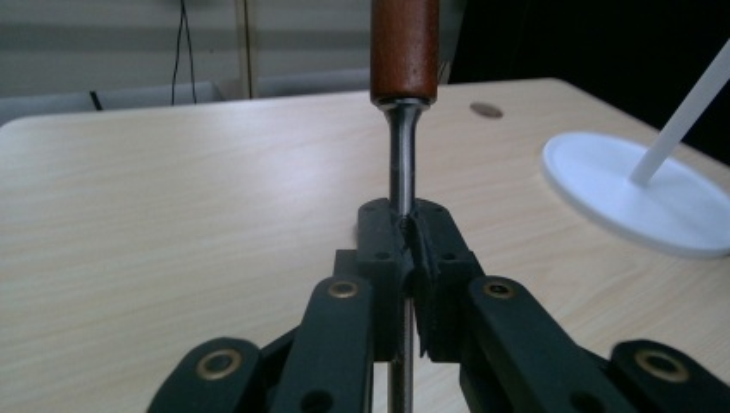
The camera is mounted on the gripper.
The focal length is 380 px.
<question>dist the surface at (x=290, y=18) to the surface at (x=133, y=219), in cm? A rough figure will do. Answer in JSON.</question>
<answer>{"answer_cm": 130}</answer>
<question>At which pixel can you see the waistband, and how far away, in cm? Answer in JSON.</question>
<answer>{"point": null, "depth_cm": null}</answer>
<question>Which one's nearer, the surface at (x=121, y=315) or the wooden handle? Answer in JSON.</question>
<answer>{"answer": "wooden handle"}</answer>
